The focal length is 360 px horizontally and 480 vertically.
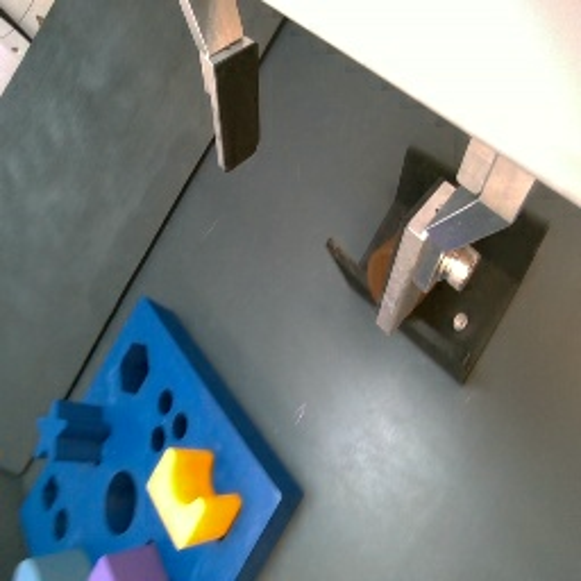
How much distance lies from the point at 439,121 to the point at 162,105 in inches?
12.90

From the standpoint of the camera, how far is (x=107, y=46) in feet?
1.390

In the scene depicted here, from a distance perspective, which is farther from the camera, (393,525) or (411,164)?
(411,164)

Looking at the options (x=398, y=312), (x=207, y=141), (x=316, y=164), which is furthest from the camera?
(x=207, y=141)

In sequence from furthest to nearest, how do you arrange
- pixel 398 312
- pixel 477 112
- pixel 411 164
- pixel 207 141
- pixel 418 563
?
pixel 207 141 → pixel 411 164 → pixel 418 563 → pixel 398 312 → pixel 477 112

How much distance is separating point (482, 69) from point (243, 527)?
0.286m

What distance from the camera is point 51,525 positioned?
36.8cm

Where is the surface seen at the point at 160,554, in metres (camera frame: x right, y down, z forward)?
(-0.108, 0.172, 0.307)

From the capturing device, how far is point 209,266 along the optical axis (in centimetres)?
42.8

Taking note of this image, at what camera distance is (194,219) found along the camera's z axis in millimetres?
459

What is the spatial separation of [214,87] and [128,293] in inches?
15.77

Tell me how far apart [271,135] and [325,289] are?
0.174 metres

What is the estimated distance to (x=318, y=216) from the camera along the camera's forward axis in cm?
38.2

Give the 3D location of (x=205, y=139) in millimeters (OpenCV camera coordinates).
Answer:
(-103, -152, 468)

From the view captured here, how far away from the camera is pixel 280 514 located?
11.37 inches

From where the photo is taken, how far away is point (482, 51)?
2.45 inches

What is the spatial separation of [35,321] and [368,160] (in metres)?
0.435

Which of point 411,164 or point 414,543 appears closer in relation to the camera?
point 414,543

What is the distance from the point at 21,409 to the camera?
460 millimetres

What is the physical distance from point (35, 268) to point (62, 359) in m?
0.094

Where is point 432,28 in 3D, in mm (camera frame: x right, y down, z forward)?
(29, -38, 68)

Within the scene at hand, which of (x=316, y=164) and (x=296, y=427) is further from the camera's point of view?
(x=316, y=164)

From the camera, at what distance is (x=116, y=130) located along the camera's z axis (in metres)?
0.440
